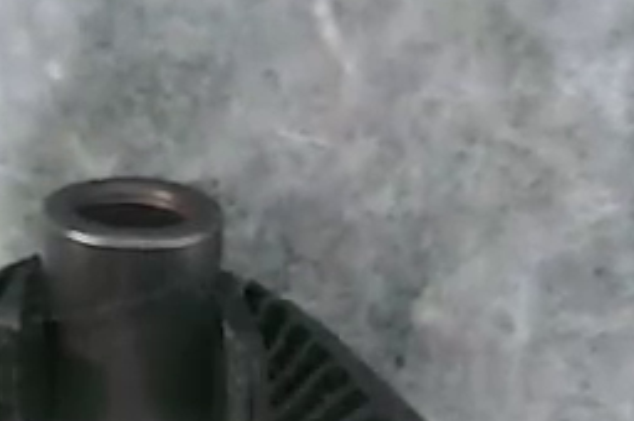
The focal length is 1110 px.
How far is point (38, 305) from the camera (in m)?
0.115
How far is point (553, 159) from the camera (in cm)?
11.8
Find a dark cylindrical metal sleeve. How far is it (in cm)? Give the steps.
Location: (134, 246)
Edge pixels: (54, 363), (215, 365)
Apparent size = √((215 − 54)² + (365 − 363)²) = 161 px
Physical size ≈ 1.6 cm
Distance from the camera = focal length × physical size ÷ apparent size = 1110 × 1.6 ÷ 161 = 11.0 cm
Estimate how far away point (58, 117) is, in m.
0.119
